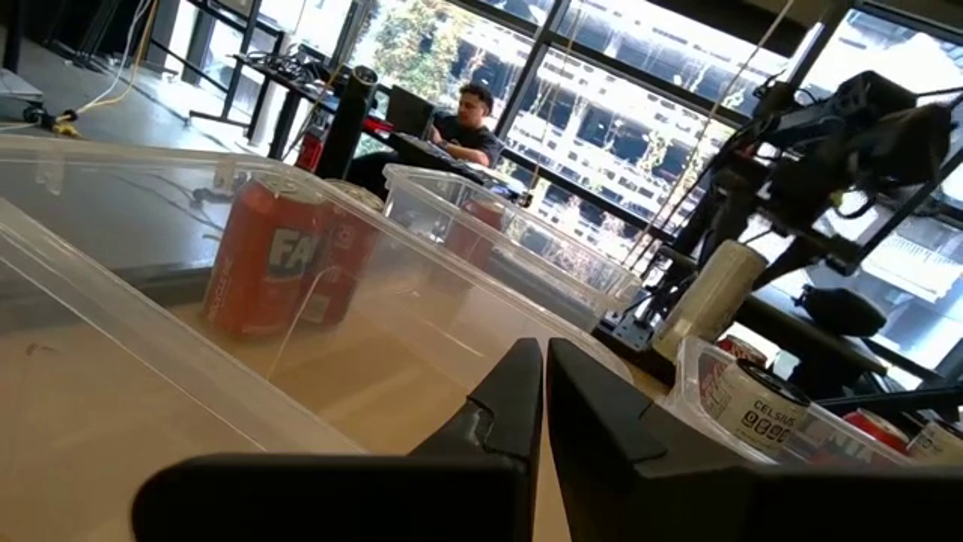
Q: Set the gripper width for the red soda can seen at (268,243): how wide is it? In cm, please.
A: 6.1 centimeters
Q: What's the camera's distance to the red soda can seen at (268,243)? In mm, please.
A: 339 millimeters
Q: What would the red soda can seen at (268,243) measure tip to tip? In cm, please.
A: 12.3 centimeters
